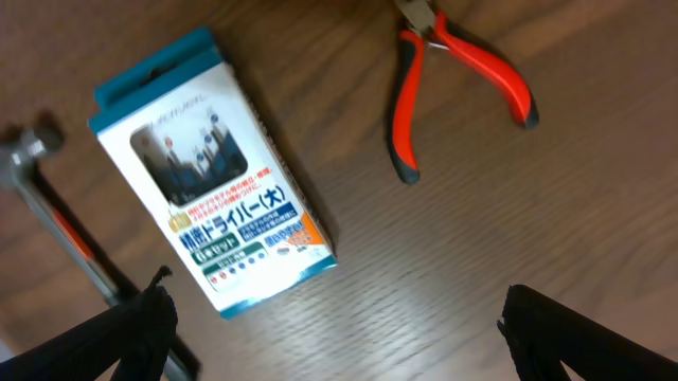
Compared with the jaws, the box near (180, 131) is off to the left.
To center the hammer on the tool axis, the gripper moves 15.7 cm left and 1.8 cm up.
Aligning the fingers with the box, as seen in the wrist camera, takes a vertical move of 2.3 cm up.
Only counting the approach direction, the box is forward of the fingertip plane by 10.7 cm.
